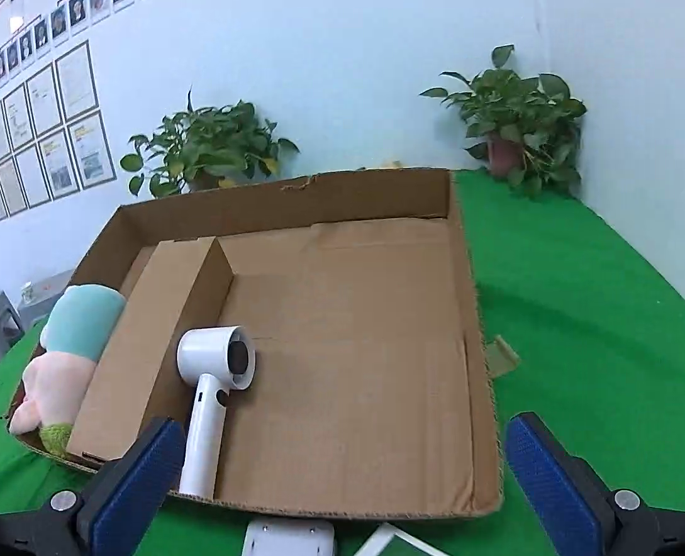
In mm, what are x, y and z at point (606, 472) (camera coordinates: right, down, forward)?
(195, 140, 208)

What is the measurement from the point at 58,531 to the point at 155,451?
3.5cm

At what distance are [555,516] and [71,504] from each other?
107 millimetres

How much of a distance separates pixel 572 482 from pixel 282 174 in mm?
1349

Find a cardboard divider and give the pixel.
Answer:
(142,352)

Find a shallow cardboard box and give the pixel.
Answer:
[475,346]

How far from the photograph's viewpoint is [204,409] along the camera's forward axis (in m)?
0.27

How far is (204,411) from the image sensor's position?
26.3cm

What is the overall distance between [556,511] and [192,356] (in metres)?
0.28

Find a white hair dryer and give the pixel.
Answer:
(211, 402)

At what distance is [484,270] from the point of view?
0.50 metres

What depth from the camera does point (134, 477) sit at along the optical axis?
0.07 metres

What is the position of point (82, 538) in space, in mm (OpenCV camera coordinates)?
(-51, 50, 49)

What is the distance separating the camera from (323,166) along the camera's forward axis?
1.29 metres

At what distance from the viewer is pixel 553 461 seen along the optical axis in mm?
73

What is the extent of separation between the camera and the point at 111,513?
0.06 m

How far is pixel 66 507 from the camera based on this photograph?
5.4cm
